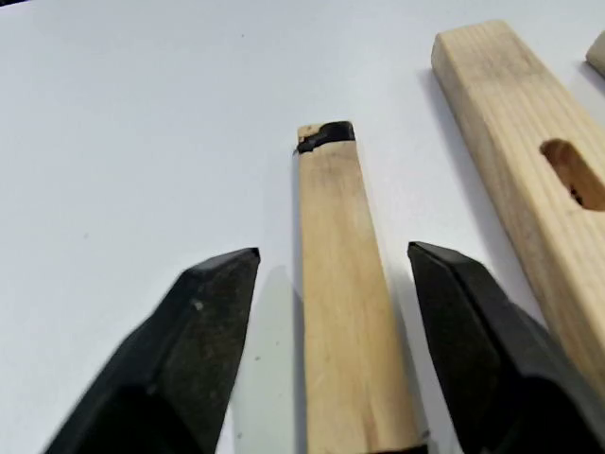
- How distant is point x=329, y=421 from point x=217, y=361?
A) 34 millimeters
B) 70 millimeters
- A
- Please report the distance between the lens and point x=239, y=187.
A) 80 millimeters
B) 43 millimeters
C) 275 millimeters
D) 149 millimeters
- D
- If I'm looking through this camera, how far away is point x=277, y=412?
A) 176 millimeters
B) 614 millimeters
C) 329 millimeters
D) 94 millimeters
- D
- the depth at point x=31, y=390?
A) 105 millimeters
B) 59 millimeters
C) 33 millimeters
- A
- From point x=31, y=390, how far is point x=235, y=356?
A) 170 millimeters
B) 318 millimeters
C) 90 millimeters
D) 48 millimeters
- C
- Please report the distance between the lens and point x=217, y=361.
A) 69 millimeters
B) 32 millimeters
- A
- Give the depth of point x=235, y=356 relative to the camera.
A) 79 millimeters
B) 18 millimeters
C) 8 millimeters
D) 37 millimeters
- A
